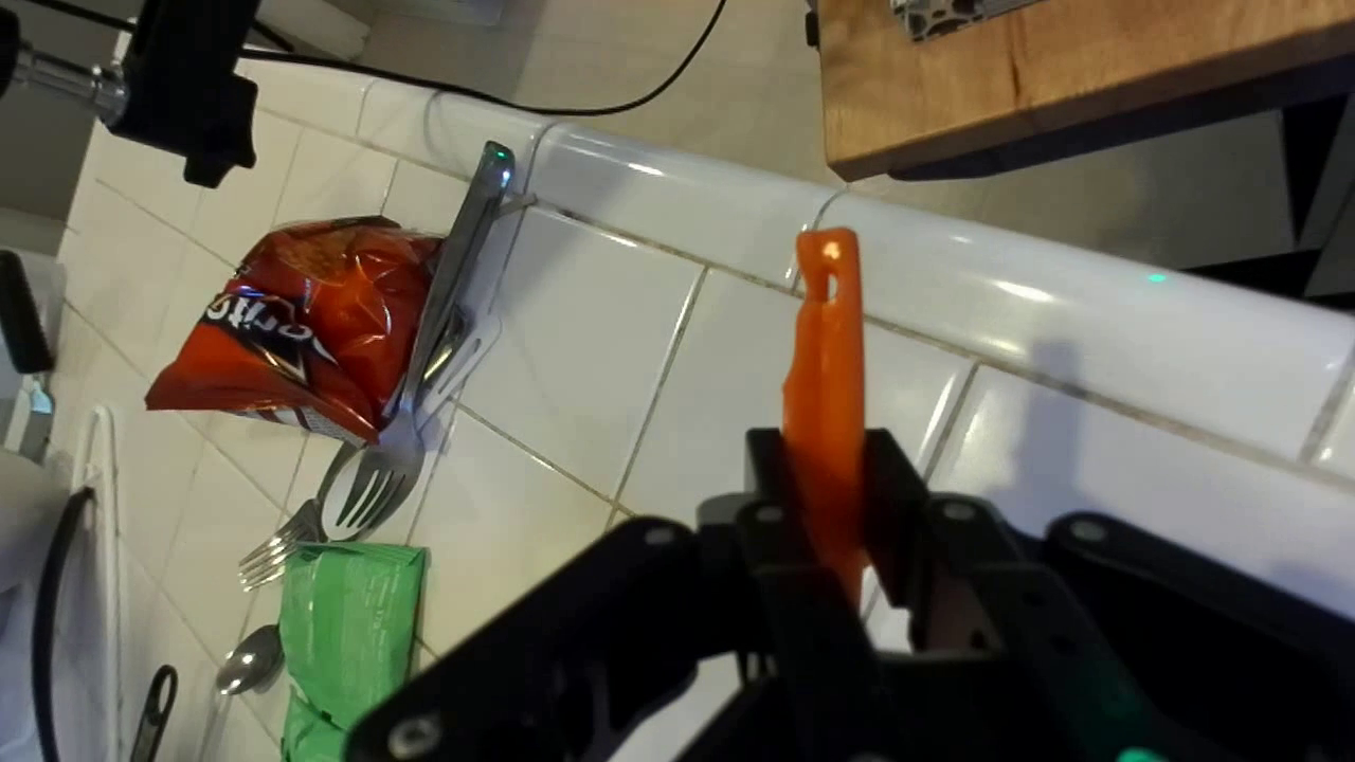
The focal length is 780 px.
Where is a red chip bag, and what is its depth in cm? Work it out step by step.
Position in the image: (293, 356)
Endpoints: (276, 420), (306, 224)
Size in pixels = sqrt((306 - 276)**2 + (420 - 224)**2) = 198 px
True size ~ 9.7 cm
Depth = focal length * true size / size in pixels = 780 * 9.7 / 198 = 38.2 cm
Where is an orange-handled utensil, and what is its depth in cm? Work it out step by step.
Position in the image: (826, 379)
Endpoints: (783, 416), (864, 415)
Size in pixels = sqrt((864 - 783)**2 + (416 - 415)**2) = 81 px
True size ~ 1.6 cm
Depth = focal length * true size / size in pixels = 780 * 1.6 / 81 = 15.4 cm
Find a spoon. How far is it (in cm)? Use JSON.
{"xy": [251, 665], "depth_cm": 42.9}
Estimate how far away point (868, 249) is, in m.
0.268
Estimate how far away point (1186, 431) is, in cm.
21.2
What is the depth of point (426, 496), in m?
0.388
